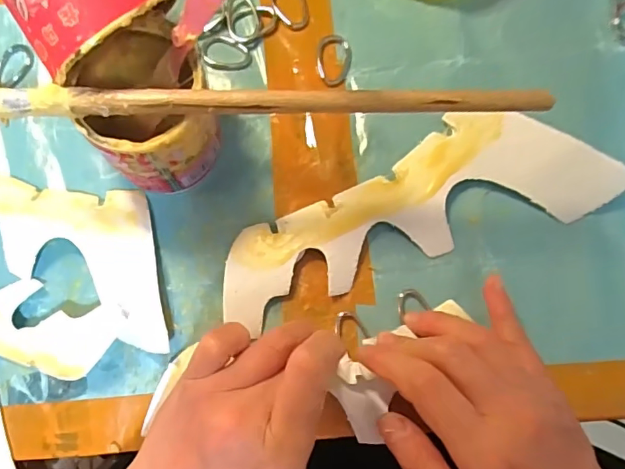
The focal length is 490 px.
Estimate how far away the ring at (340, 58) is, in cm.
28.5
